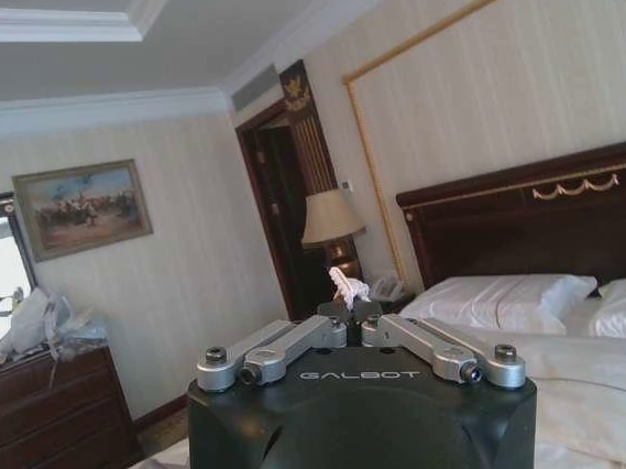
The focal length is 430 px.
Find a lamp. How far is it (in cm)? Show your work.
Location: (333, 219)
Endpoints: (305, 230), (354, 233)
Span in pixels = √((354 − 305)² + (233 − 230)²) = 49 px
Physical span ≈ 31.7 cm
Depth = focal length × physical span ÷ span in pixels = 430 × 31.7 ÷ 49 = 278.2 cm
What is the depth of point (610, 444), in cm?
92.6
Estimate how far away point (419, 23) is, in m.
2.273
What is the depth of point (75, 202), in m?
3.088
